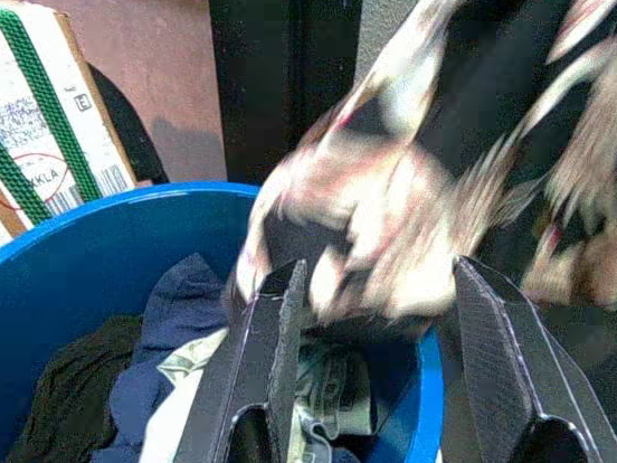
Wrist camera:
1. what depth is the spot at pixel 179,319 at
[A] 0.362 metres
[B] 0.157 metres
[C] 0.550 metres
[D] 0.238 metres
A
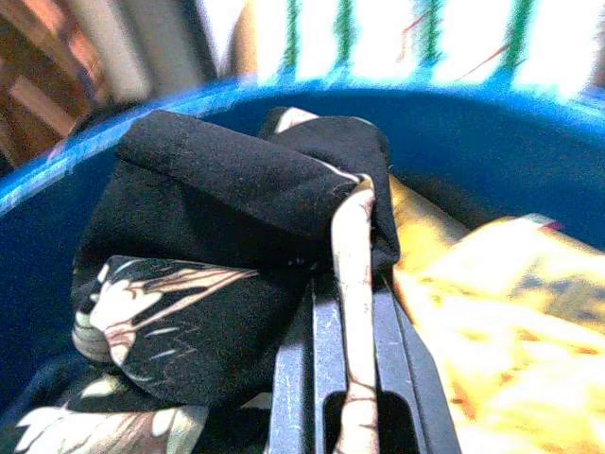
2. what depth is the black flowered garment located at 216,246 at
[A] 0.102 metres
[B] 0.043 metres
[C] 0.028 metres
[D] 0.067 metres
A
